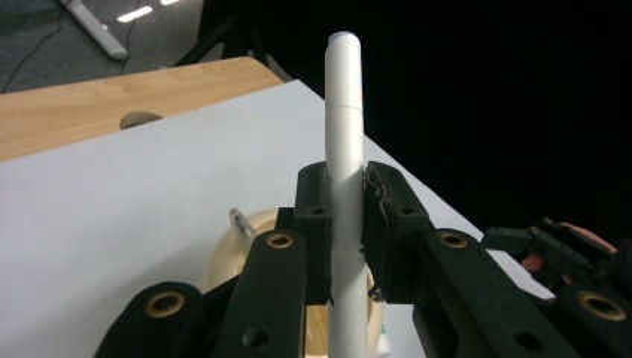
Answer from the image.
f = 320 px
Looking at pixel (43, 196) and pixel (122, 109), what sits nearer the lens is pixel (43, 196).
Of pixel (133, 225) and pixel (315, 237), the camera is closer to pixel (315, 237).
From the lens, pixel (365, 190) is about 9.1 cm away.
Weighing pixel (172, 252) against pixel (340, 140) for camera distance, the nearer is pixel (340, 140).
